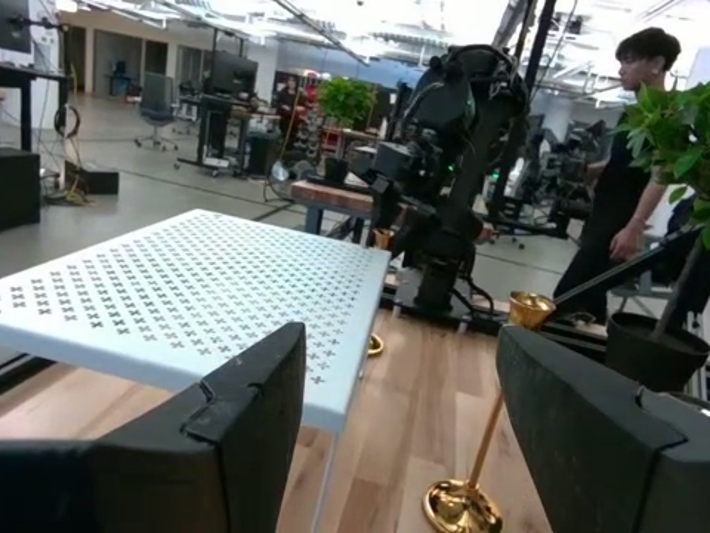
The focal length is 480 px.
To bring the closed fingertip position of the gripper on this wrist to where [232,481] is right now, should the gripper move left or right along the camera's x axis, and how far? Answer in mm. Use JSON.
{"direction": "left", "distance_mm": 28}

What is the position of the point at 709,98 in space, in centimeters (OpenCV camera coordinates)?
(42.2, -20.0, 56.1)

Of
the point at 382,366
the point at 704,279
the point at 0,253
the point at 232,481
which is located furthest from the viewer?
the point at 0,253

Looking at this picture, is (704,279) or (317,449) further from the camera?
(704,279)

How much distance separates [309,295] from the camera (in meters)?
0.364

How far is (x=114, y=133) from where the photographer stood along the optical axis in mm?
4454

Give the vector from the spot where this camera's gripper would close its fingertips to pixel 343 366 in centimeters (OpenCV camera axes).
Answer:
(-1.7, 3.7, 16.4)

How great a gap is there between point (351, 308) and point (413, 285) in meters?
0.474

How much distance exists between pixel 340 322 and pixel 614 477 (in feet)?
0.880

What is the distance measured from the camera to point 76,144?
418.4 centimetres

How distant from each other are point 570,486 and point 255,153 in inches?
181.83

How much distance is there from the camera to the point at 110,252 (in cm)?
37.6

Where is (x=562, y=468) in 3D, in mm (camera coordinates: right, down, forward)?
(35, 34, 79)

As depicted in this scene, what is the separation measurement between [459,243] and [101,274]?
0.521 metres

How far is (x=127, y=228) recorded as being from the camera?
3.311 metres

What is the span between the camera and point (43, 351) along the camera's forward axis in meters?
0.248

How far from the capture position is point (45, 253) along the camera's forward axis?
2738 mm

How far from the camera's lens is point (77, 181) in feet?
11.626

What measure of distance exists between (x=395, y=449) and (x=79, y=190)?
3.832 metres

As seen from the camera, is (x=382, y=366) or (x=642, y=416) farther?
(x=382, y=366)

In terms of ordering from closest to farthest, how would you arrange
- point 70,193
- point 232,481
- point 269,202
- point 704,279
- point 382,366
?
1. point 232,481
2. point 382,366
3. point 704,279
4. point 70,193
5. point 269,202

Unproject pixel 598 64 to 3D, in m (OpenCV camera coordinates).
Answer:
(1.984, -1.644, 3.861)

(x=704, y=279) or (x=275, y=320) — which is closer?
(x=275, y=320)

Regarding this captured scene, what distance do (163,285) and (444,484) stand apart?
28.2 centimetres

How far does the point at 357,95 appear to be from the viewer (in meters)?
2.341

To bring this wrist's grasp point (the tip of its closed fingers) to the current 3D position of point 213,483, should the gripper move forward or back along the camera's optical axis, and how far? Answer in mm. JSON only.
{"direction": "back", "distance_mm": 51}

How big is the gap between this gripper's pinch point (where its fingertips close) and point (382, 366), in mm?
497
